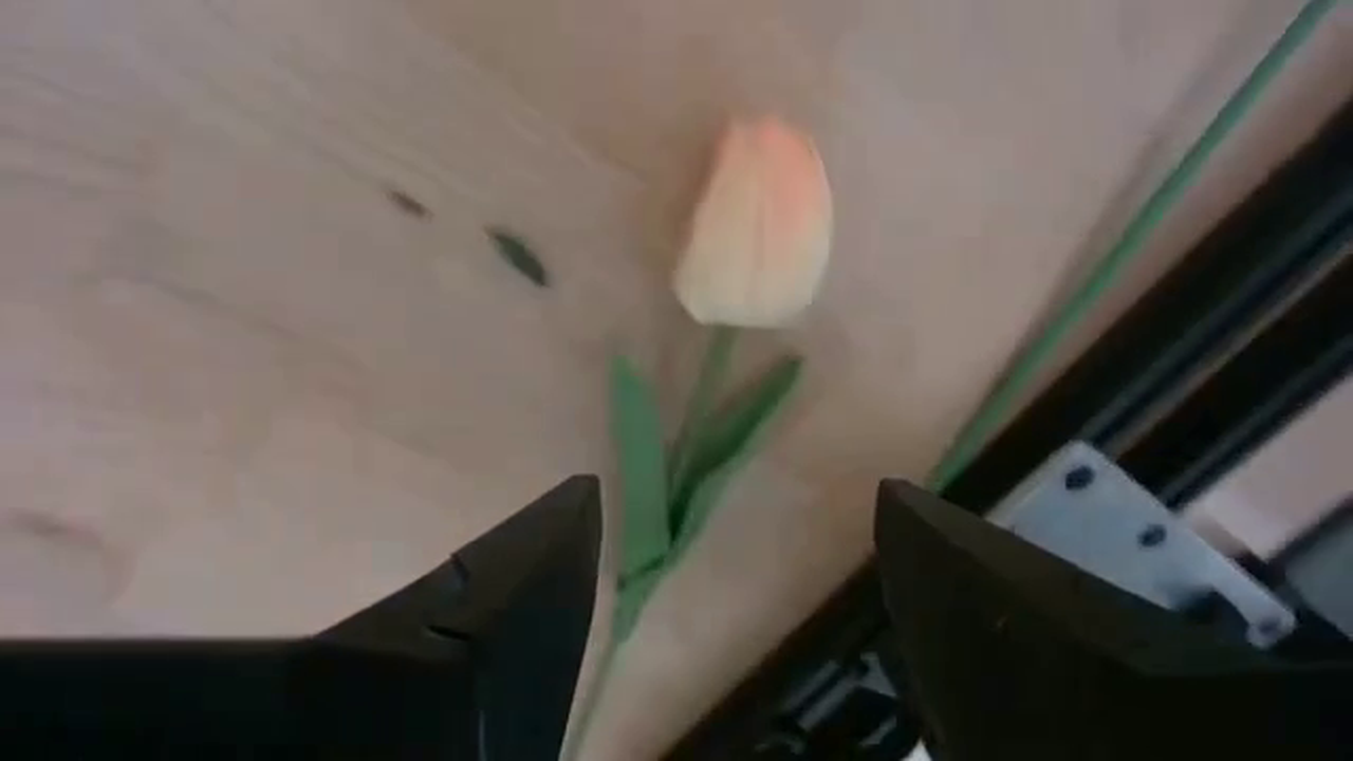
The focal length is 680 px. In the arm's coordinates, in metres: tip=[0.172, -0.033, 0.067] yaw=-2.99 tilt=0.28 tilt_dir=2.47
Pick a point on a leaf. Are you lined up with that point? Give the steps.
Leaf: at (637, 425)
Going straight down, the gripper lands at: (658, 289)
Offset right in the picture ~ -0.006 m
Offset up in the picture ~ -0.043 m
Picture right, in the arm's axes = (cos(yaw), sin(yaw)) = (cos(-2.99), sin(-2.99)) = (-0.989, -0.151)
Picture up, in the arm's axes = (-sin(yaw), cos(yaw)) = (0.151, -0.989)
Move = offset right * picture right + offset up * picture up = -0.006 * (-0.989, -0.151) + (-0.043) * (0.151, -0.989) = (-0.001, 0.043) m
Goal = tip + move = (0.172, -0.033) + (-0.001, 0.043) = (0.171, 0.010) m
Distance to move = sqrt((-0.001)**2 + 0.043**2) = 0.043 m
Lined up (within 0.02 m)? 0.043 >= 0.02, so no
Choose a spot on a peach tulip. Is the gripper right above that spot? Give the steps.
Peach tulip: at (768, 265)
Going straight down, the gripper lands at: (658, 289)
Offset right in the picture ~ 0.025 m
Offset up in the picture ~ 0.010 m
Picture right, in the arm's axes = (cos(yaw), sin(yaw)) = (cos(-2.99), sin(-2.99)) = (-0.989, -0.151)
Picture up, in the arm's axes = (-sin(yaw), cos(yaw)) = (0.151, -0.989)
Move = offset right * picture right + offset up * picture up = 0.025 * (-0.989, -0.151) + 0.010 * (0.151, -0.989) = (-0.023, -0.014) m
Goal = tip + move = (0.172, -0.033) + (-0.023, -0.014) = (0.149, -0.047) m
Distance to move = sqrt((-0.023)**2 + (-0.014)**2) = 0.027 m
Lined up (within 0.02 m)? 0.027 >= 0.02, so no
